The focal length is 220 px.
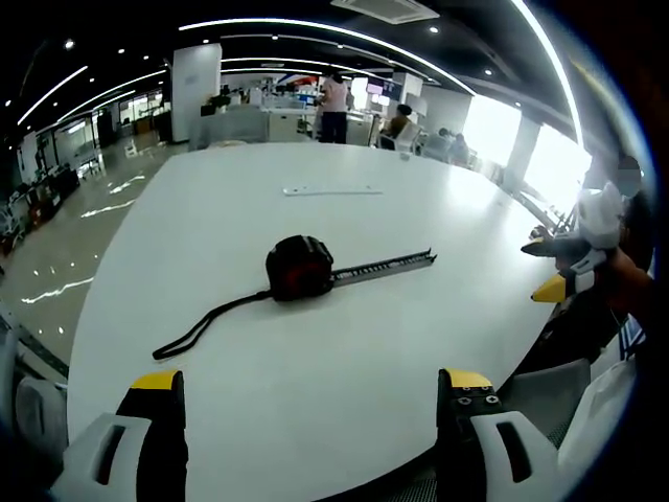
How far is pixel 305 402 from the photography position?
0.211 m

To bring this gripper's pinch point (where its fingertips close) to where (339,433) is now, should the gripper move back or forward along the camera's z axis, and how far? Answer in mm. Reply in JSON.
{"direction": "forward", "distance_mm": 71}

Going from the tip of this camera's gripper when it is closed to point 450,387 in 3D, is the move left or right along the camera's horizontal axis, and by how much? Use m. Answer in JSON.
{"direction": "right", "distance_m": 0.057}

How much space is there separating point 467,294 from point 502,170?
5.021m

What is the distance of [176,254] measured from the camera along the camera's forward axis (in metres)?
0.344

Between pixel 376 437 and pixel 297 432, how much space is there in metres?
0.087

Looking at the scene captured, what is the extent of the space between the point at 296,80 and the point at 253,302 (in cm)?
659.4

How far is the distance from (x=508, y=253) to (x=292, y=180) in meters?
0.716

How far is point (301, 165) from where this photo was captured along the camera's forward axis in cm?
72.4

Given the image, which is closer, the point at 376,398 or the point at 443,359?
the point at 376,398

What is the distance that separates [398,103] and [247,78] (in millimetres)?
4143

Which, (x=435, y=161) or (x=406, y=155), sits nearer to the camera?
(x=406, y=155)

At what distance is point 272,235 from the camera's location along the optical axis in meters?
0.411

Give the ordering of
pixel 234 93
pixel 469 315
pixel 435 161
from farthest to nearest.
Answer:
pixel 234 93, pixel 435 161, pixel 469 315

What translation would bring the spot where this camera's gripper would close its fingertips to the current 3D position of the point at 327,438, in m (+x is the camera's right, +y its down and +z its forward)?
(0.003, 0.124, 0.066)

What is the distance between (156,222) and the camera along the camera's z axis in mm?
407

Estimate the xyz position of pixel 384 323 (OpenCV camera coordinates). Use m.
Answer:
(0.088, 0.084, 0.299)

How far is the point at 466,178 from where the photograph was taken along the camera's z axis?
3.778 feet

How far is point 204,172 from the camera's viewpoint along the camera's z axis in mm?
628

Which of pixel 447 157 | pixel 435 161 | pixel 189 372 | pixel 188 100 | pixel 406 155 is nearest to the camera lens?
pixel 189 372

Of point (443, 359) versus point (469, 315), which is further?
point (469, 315)

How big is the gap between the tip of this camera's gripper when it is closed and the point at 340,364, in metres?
0.148

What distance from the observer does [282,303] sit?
30.5 cm

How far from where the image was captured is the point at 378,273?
0.361m

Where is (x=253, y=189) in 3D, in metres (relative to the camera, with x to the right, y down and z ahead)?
(-0.180, -0.197, 0.547)

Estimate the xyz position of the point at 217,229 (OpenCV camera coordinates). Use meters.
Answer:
(-0.207, -0.070, 0.409)

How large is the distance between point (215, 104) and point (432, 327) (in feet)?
12.510
